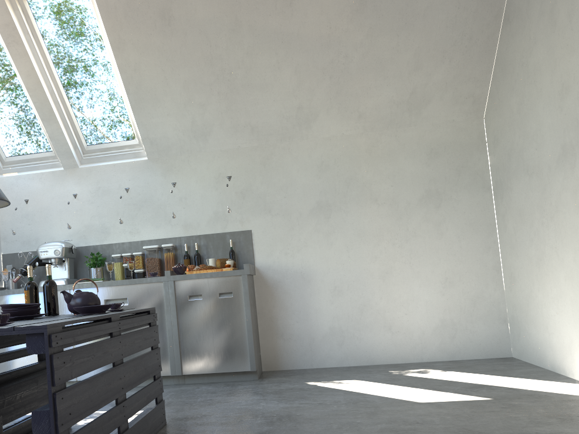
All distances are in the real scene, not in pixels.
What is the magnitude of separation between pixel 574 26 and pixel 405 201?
82.2 inches

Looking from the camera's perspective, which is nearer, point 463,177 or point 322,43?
point 322,43

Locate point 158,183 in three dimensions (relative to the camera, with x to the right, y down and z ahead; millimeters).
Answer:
(-1411, -372, 5485)

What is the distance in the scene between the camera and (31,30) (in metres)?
4.73

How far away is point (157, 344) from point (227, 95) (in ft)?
9.00

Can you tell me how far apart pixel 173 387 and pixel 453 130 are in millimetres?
3750

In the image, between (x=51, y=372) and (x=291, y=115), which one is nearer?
(x=51, y=372)

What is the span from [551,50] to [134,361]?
364 centimetres

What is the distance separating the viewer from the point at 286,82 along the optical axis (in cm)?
508

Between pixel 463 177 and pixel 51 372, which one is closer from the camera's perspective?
pixel 51 372

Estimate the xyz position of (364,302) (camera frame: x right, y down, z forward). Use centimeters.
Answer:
(74, 87, 526)

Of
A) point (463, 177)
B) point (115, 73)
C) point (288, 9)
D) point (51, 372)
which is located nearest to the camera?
point (51, 372)

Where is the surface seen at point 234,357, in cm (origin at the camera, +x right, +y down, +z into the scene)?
(-52, 132, 469)

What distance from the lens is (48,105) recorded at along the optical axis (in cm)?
505

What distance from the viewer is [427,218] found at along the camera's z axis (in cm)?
536

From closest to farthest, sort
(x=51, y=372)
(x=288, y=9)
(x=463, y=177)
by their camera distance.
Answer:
(x=51, y=372)
(x=288, y=9)
(x=463, y=177)

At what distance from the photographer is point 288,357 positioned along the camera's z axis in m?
5.21

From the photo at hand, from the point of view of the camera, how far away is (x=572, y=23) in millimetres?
3770

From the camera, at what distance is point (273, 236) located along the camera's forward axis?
5.38 metres

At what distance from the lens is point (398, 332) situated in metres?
5.22

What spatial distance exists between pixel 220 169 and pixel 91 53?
169cm

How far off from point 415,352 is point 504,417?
83.5 inches

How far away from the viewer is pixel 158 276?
16.0 feet
